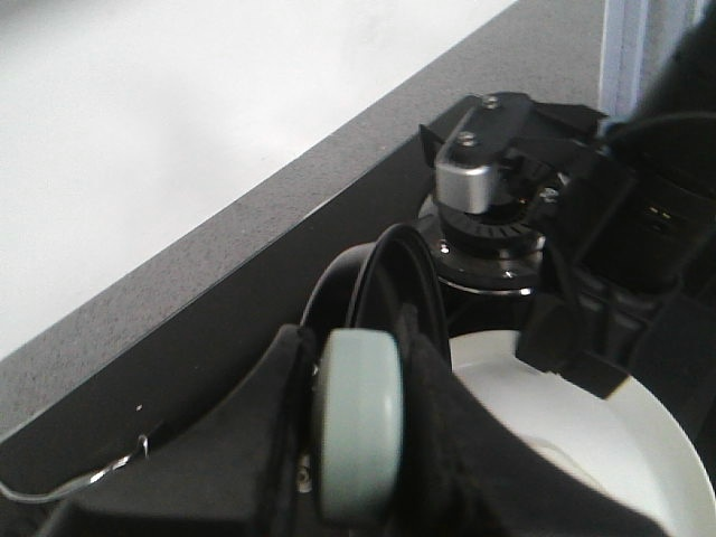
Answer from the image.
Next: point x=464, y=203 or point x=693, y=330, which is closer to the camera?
point x=464, y=203
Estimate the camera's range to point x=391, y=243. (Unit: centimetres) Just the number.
22.1
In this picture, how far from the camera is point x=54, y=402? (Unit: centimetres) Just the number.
48.8
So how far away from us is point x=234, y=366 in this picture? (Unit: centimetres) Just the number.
47.0
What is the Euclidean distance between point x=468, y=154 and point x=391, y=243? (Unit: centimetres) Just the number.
5.4
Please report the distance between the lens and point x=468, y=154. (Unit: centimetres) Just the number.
23.9
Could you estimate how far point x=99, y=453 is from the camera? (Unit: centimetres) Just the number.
43.8
